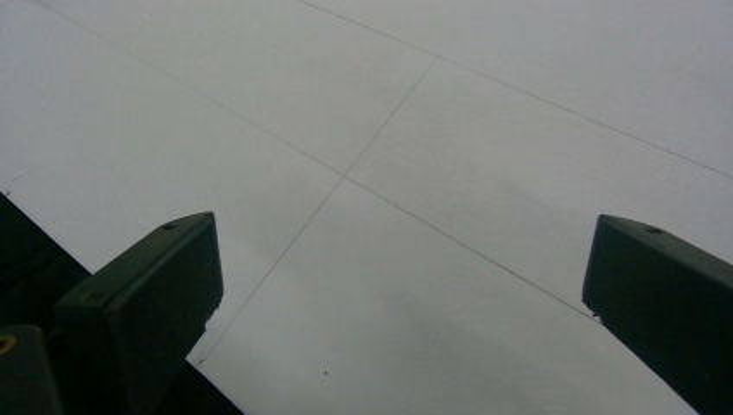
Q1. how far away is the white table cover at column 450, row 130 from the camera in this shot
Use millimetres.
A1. 197 millimetres.

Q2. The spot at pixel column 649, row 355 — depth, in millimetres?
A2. 75 millimetres.

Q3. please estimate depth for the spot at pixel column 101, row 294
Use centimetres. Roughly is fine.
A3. 6 centimetres.

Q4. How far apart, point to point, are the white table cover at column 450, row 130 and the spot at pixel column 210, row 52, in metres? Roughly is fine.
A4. 0.16 metres.

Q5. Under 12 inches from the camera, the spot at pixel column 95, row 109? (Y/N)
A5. Y.

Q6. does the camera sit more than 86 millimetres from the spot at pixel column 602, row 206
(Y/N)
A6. Y.

